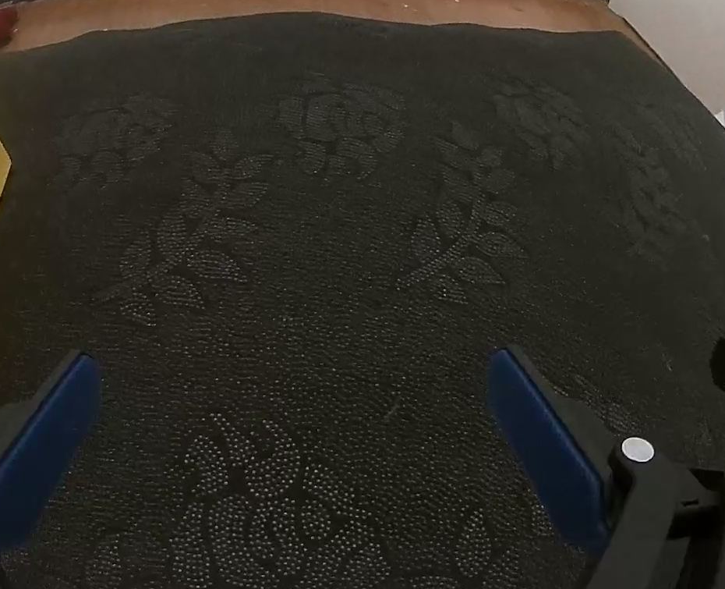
the dark patterned tablecloth at (x=327, y=218) distance from lens (cm): 27
the point at (x=685, y=354) distance from lens (cm): 26
the point at (x=652, y=282) distance from lens (cm): 28
the point at (x=494, y=451) distance from lens (cm): 22
the point at (x=267, y=146) distance from lens (cm): 29
the point at (x=125, y=275) distance from lens (cm): 24
nearer to lens (the point at (x=13, y=540) / the point at (x=129, y=173)): point at (x=13, y=540)
